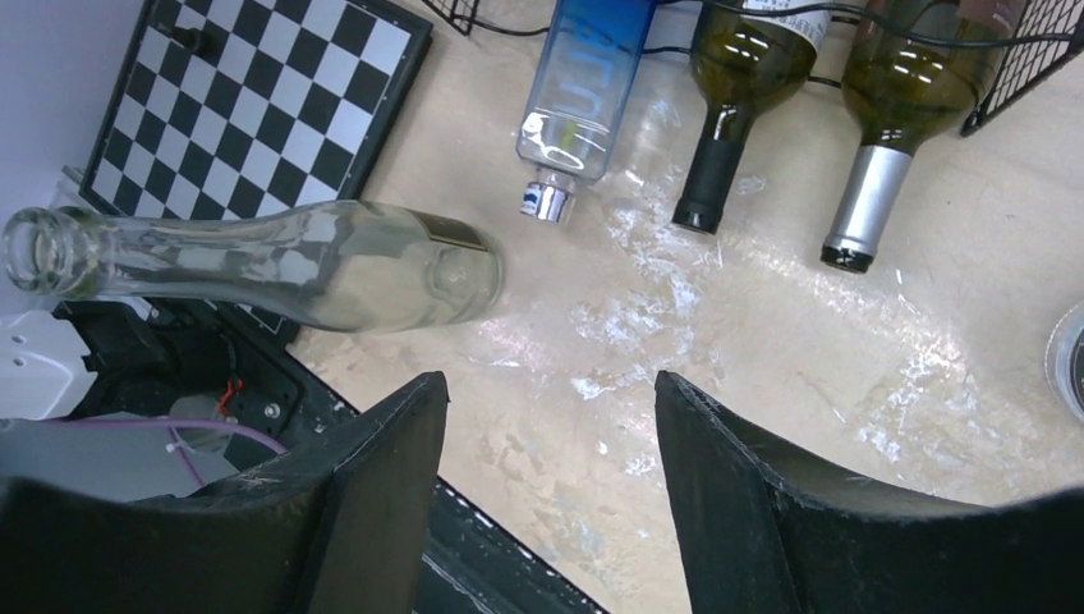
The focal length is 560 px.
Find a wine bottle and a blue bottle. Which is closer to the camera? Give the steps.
Wine bottle: pixel (754, 54), depth ≈ 31.1 cm
Blue bottle: pixel (588, 63), depth ≈ 35.8 cm
Comparison: 31.1 < 35.8
Closer: wine bottle
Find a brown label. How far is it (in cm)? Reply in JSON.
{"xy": [445, 230], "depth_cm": 36.9}
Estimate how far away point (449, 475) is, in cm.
47.4
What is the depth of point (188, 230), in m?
0.217
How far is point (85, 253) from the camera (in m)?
0.183
